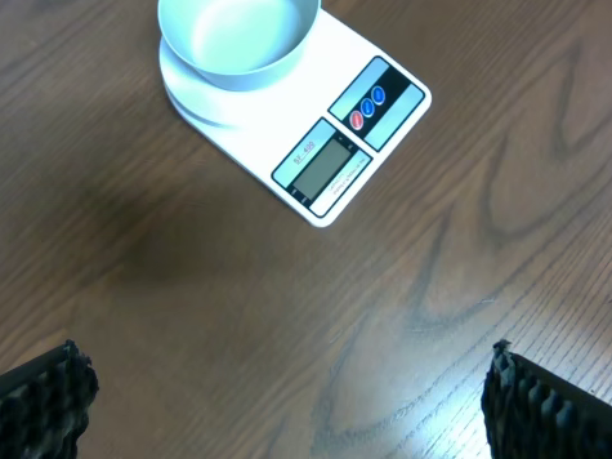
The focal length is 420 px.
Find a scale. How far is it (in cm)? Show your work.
Location: (309, 130)
Endpoints: (228, 155), (338, 21)
Span in the image = √((338 − 228)² + (155 − 21)²) = 173 px
Physical span ≈ 15.2 cm
Distance = focal length × physical span ÷ span in the image = 420 × 15.2 ÷ 173 = 36.9 cm
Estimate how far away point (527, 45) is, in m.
0.37
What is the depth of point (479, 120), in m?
0.36
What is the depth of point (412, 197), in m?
0.35
